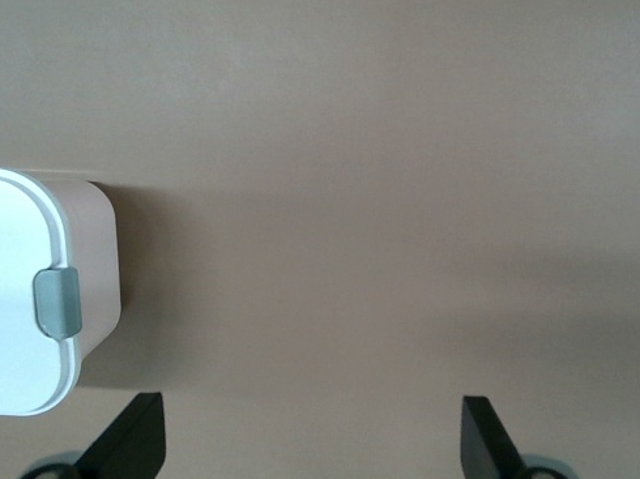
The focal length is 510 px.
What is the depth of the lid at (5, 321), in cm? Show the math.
Physical span ≈ 22.9 cm
Edge pixels: (5, 170), (5, 414)
Span in pixels = 414 − 170 = 244 px
Depth = focal length × physical span / span in pixels = 510 × 22.9 / 244 = 47.9 cm
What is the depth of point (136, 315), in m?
0.609
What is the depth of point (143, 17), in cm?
54.8
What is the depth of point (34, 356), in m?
0.459
